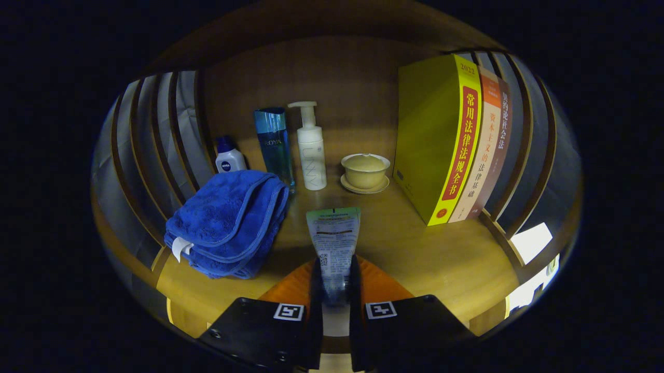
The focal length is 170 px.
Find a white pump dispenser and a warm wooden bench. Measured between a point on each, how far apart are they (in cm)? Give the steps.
White pump dispenser: at (311, 151), depth ≈ 28.3 cm
Warm wooden bench: at (441, 253), depth ≈ 18.2 cm
Difference in the image plane ≈ 25.5 cm
Depth difference = 28.3 - 18.2 = 10.1 cm
Total distance = sqrt(difference in the image plane^2 + depth difference^2) = sqrt(25.5^2 + 10.1^2) = 27.4 cm
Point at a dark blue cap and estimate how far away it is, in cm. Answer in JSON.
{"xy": [224, 144], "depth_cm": 27.5}
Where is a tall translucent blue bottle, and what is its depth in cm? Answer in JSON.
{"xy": [274, 146], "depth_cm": 26.0}
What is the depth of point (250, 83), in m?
0.23
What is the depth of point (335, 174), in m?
0.36
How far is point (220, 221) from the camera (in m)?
0.16
